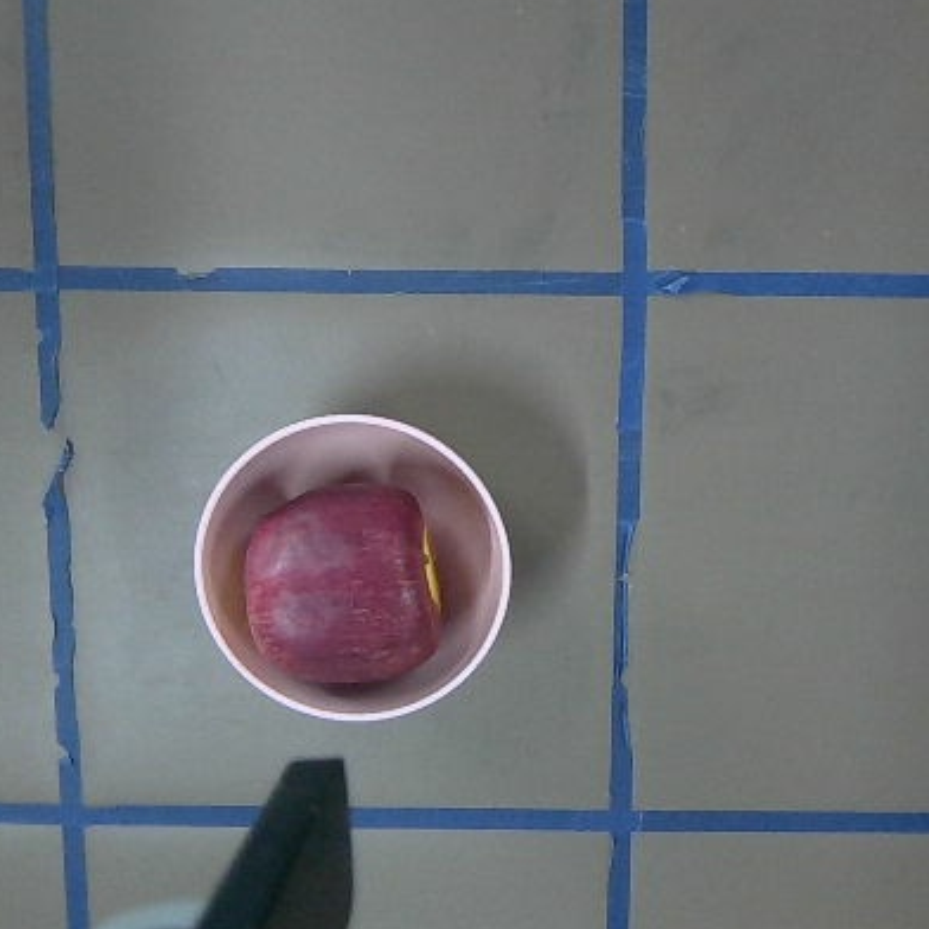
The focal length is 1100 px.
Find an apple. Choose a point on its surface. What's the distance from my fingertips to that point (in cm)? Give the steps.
Where the fingertips would meet: at (677, 779), depth ≈ 16.0 cm
Apple: at (344, 605), depth ≈ 39.9 cm
Ahead = object depth − fingertip depth = 39.9 − 16.0 = 23.9 cm
Right of the fingertips ≈ -10.2 cm
Down from the fingertips ≈ 2.3 cm
Distance = √(ahead² + right² + down²) = √(23.9² + (-10.2)² + 2.3²) = 26.1 cm
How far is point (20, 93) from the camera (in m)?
0.44
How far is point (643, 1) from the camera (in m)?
0.44
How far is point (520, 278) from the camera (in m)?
0.46
